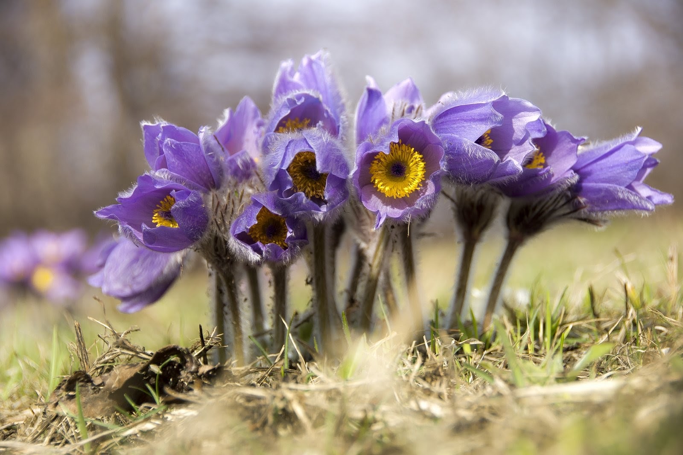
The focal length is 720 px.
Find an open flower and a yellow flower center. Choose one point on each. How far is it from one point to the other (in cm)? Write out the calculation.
Open flower: pixel (159, 213), depth ≈ 25.5 cm
Yellow flower center: pixel (398, 170), depth ≈ 24.9 cm
Offset across the image ≈ 8.5 cm
Depth offset = 25.5 − 24.9 = 0.6 cm
Straight-line distance = √(offset across the image² + depth offset²) = √(8.5² + 0.6²) = 8.5 cm
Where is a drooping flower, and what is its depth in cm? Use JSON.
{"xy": [485, 135], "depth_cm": 25.4}
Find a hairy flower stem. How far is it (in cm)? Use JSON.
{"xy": [323, 287], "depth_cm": 26.7}
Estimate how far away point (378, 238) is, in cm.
27.0
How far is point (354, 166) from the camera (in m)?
0.25
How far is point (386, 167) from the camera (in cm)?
24.8
